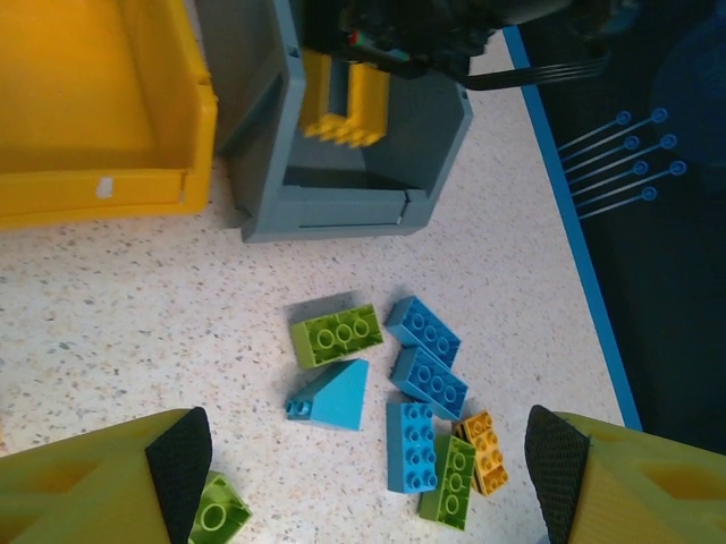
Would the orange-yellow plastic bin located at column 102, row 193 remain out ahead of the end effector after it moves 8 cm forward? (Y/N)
Y
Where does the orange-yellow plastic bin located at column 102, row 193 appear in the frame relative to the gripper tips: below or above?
In the frame, the orange-yellow plastic bin located at column 102, row 193 is above the gripper tips.
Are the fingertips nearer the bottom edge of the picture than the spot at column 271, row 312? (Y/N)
Y.
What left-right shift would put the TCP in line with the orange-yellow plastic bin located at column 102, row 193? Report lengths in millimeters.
Estimate: 140 mm to the left.
